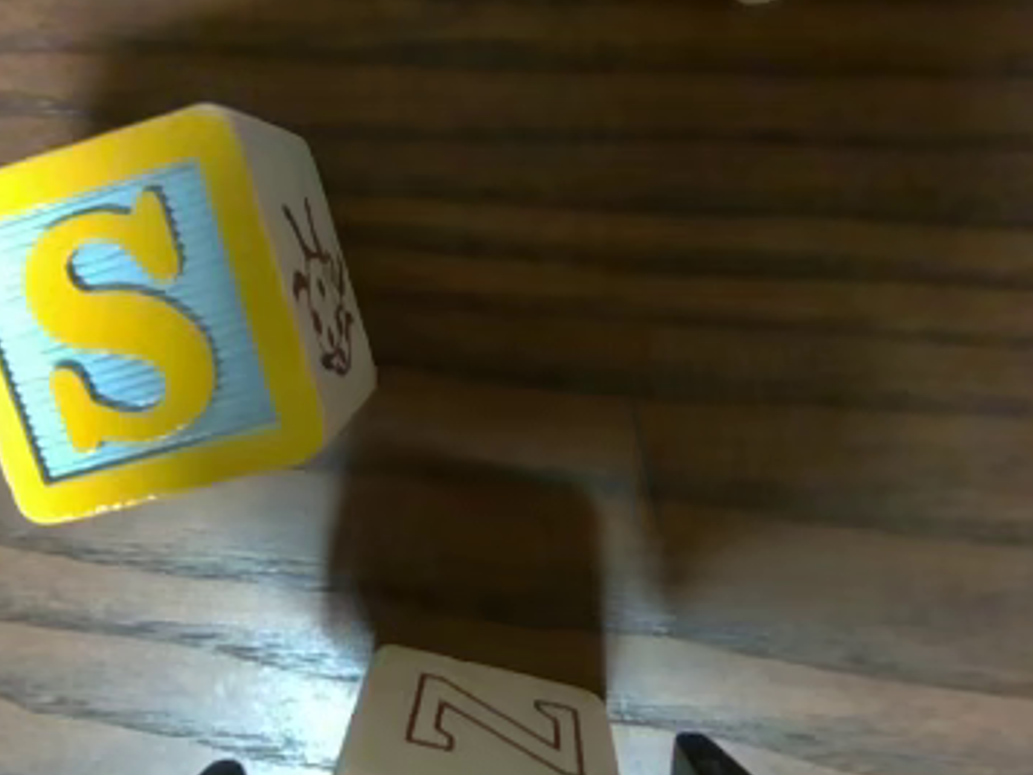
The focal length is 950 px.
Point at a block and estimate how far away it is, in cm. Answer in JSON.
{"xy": [132, 259], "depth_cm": 7.8}
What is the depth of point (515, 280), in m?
0.10
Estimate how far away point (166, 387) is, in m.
0.08
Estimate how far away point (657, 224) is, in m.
0.10
